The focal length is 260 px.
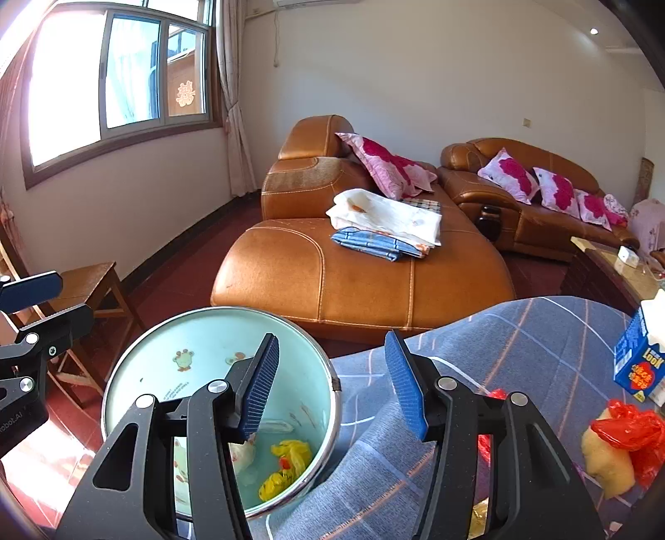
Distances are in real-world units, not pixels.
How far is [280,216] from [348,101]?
1.651 meters

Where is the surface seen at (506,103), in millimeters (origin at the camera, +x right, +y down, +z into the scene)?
(1709, -1636, 1618)

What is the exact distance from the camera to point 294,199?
1026 millimetres

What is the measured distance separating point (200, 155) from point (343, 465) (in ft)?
7.222

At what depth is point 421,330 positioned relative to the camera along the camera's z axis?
640 millimetres

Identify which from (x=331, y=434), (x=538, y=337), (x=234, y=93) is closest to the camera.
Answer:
(x=331, y=434)

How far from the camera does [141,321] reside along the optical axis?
0.817m

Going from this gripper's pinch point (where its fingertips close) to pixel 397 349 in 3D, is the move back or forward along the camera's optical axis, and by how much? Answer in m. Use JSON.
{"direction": "back", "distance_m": 0.028}

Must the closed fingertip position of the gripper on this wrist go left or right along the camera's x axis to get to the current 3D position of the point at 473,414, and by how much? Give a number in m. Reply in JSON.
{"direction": "right", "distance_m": 0.042}

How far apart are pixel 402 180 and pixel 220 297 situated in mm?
1041

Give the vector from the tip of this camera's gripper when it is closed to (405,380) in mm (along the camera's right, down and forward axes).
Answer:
(28, 4, -42)

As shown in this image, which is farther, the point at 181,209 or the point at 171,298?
the point at 181,209

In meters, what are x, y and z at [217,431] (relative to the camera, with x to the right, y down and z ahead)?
(-0.031, 0.044, 0.056)

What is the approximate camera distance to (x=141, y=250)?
51.94 inches

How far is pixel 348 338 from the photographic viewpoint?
0.694 m

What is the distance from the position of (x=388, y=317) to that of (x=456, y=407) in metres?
0.611

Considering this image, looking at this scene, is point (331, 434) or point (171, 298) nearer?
point (331, 434)

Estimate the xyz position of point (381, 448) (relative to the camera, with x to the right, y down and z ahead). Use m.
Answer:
(0.032, 0.107, 0.127)

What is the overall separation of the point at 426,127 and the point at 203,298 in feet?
7.456

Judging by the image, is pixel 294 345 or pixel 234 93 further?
pixel 234 93

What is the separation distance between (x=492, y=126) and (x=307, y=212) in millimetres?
2151

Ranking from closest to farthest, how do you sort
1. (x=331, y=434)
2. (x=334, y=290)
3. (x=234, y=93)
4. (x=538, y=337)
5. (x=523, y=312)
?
1. (x=331, y=434)
2. (x=538, y=337)
3. (x=523, y=312)
4. (x=334, y=290)
5. (x=234, y=93)

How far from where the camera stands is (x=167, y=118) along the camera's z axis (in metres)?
1.320

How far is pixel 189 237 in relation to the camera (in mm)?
1793

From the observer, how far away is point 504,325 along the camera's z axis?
8.12 inches

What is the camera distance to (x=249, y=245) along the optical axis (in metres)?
0.844

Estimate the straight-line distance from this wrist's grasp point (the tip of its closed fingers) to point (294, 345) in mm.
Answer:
120
